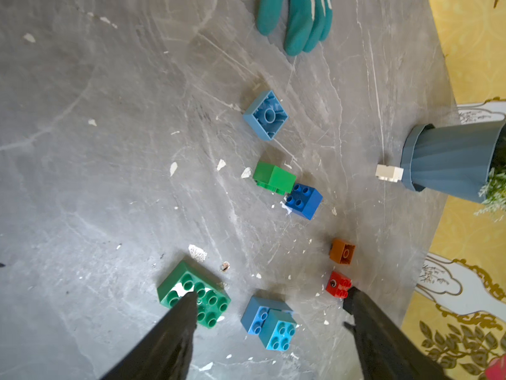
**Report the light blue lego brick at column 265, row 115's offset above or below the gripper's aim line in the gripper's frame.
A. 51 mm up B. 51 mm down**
A

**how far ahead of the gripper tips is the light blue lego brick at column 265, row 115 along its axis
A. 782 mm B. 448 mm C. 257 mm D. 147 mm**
D

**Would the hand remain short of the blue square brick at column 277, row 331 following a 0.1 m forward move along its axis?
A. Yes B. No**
B

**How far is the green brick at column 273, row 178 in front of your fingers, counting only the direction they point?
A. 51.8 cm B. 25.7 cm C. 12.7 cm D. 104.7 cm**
C

